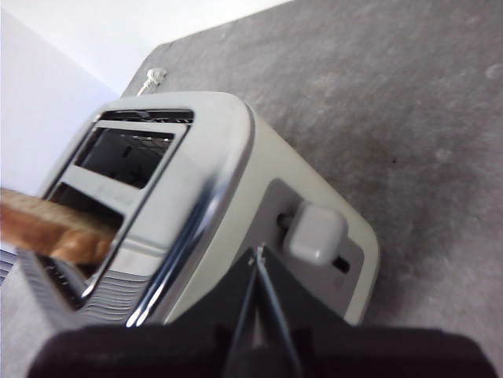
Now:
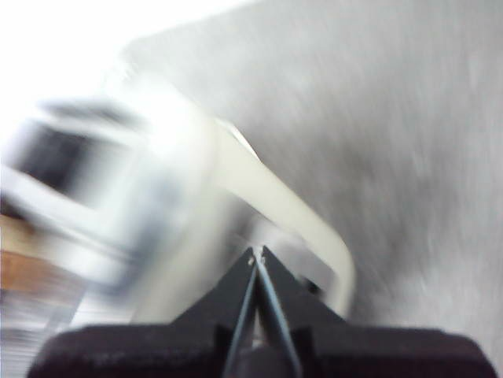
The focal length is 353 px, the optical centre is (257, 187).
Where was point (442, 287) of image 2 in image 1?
[466, 268]
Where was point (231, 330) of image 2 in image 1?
on the gripper
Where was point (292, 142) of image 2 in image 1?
[320, 140]
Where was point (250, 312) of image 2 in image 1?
on the gripper
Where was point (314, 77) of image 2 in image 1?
[338, 79]
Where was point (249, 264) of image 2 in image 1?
on the gripper
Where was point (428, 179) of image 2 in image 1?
[451, 172]
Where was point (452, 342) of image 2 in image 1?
on the gripper
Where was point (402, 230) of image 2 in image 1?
[427, 219]
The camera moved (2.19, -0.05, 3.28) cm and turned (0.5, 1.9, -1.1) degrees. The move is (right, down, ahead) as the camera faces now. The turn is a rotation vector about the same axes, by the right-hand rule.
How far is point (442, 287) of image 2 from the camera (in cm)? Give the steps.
In image 1: (466, 268)
Lens distortion: small
Without the rotation = (466, 268) rotated by (-0.5, -1.9, 1.1) degrees = (449, 274)
Disparity in y = 274 - 287 = -13 px
Pixels from centre = 274 - 187 = 87 px
Depth = (focal length * move down - pixels from centre * move ahead) / disparity = (353 * (-0.05) - 87 * 3.28) / (-13) = (-17.65 - 285.36) / (-13) = -303.01 / (-13) = 23.3 cm
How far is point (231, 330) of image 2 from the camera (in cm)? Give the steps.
In image 1: it moves with the camera, so can't triangulate
Depth ~ 7.6 cm
